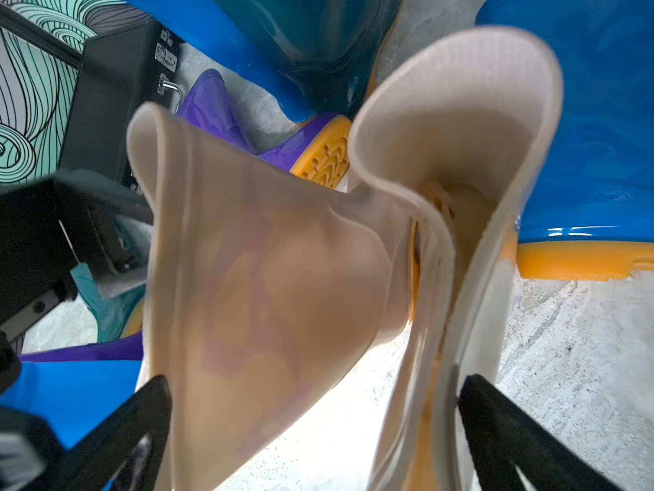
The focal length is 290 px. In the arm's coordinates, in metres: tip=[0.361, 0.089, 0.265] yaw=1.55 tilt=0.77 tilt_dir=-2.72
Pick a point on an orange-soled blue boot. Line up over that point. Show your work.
Orange-soled blue boot: at (621, 211)
Where the gripper would land: (397, 326)
Offset right in the image ≈ 0.175 m
Offset up in the image ≈ 0.090 m
Image right, in the arm's axes = (cos(yaw), sin(yaw)) = (cos(1.55), sin(1.55)) = (0.021, 1.000)
Image up, in the arm's axes = (-sin(yaw), cos(yaw)) = (-1.000, 0.021)
Move = offset right * image right + offset up * image up = 0.175 * (0.021, 1.000) + 0.090 * (-1.000, 0.021) = (-0.086, 0.177) m
Goal = tip + move = (0.361, 0.089) + (-0.086, 0.177) = (0.275, 0.266) m
Distance to move = sqrt((-0.086)^2 + 0.177^2) = 0.197 m
Lined up to begin with (within 0.02 m)? 0.197 >= 0.02, so no
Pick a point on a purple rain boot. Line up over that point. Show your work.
Purple rain boot: at (312, 155)
Where the gripper would land: (397, 326)
Offset right in the image ≈ -0.078 m
Offset up in the image ≈ 0.179 m
Image right, in the arm's axes = (cos(yaw), sin(yaw)) = (cos(1.55), sin(1.55)) = (0.021, 1.000)
Image up, in the arm's axes = (-sin(yaw), cos(yaw)) = (-1.000, 0.021)
Move = offset right * image right + offset up * image up = -0.078 * (0.021, 1.000) + 0.179 * (-1.000, 0.021) = (-0.181, -0.074) m
Goal = tip + move = (0.361, 0.089) + (-0.181, -0.074) = (0.180, 0.015) m
Distance to move = sqrt((-0.181)^2 + (-0.074)^2) = 0.196 m
Lined up to begin with (within 0.02 m)? 0.196 >= 0.02, so no
